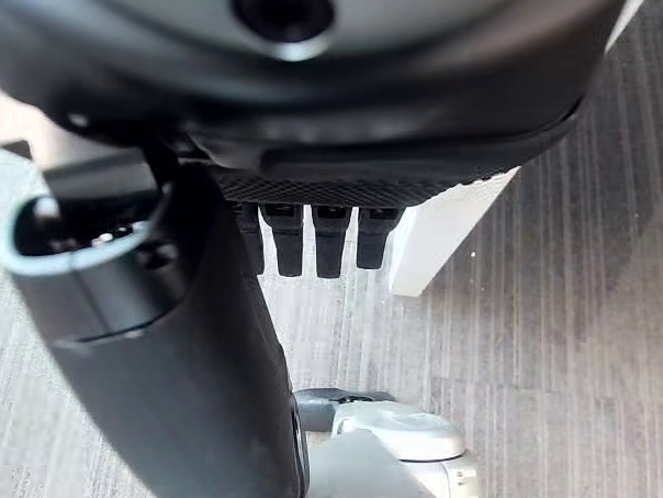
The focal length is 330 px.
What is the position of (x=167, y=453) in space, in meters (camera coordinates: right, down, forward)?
(-0.036, 0.044, 0.070)

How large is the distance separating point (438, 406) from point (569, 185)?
51.2cm

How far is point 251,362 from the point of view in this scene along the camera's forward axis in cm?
7.2

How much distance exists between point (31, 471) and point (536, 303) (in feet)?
3.279

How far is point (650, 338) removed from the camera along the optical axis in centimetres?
60.0

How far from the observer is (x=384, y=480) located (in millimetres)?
176

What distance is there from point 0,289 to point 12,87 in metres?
0.927

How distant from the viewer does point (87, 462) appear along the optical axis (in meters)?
0.578

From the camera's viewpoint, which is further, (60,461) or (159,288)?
(60,461)

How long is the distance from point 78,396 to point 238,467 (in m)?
0.042

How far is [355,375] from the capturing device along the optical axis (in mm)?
629

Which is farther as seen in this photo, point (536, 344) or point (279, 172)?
point (536, 344)

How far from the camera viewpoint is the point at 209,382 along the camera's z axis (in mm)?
62

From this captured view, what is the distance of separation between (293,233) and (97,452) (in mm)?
703

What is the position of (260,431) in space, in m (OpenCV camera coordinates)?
(-0.018, 0.047, 0.083)

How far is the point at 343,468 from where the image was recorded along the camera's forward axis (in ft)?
0.627

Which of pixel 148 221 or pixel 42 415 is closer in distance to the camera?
pixel 148 221

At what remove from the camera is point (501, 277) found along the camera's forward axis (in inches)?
25.60

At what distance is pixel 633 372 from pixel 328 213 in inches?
29.26

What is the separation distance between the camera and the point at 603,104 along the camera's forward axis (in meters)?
0.726

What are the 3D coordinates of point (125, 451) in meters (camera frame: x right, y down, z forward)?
(-0.048, 0.047, 0.075)
